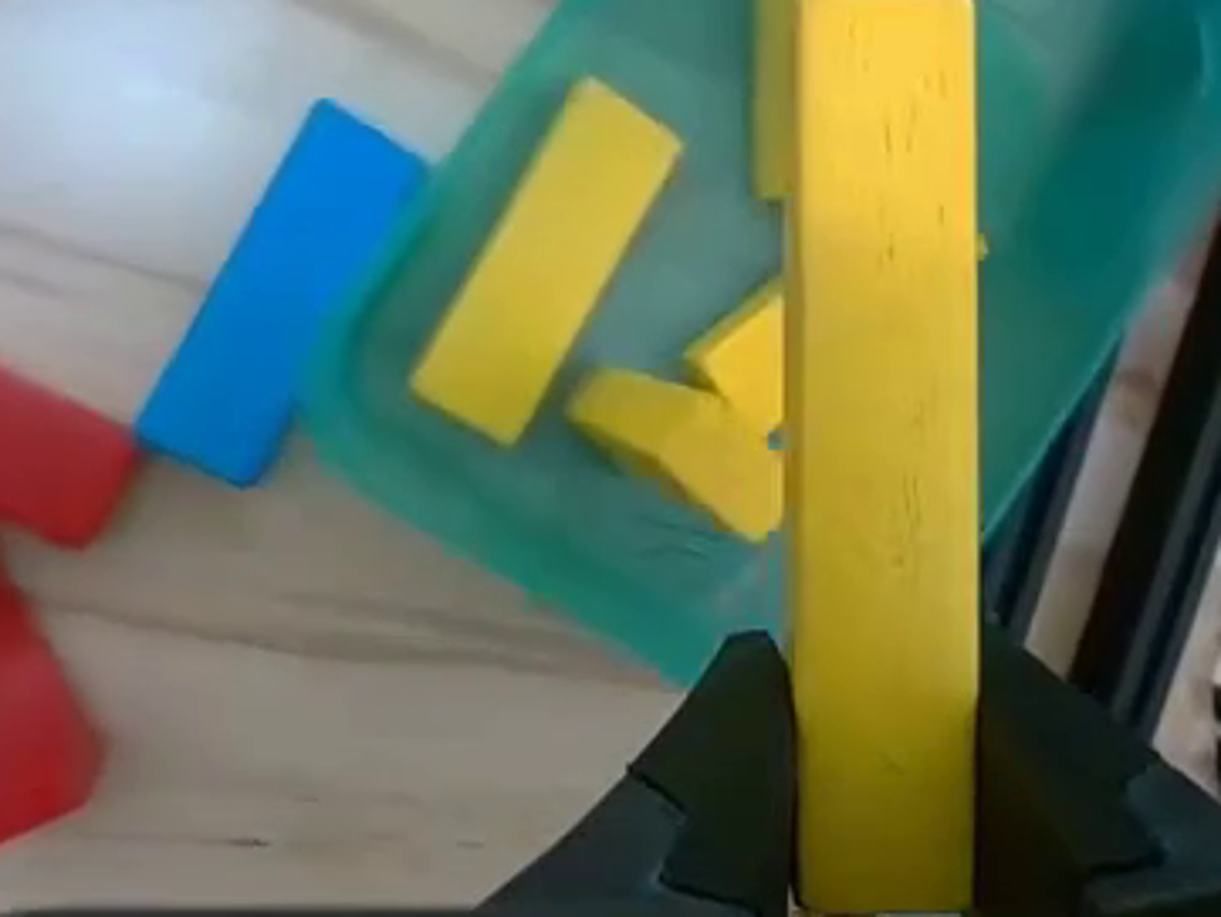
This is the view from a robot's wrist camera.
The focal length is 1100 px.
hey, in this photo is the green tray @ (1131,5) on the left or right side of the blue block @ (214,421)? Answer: right
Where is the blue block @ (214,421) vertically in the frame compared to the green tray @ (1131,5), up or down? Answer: down
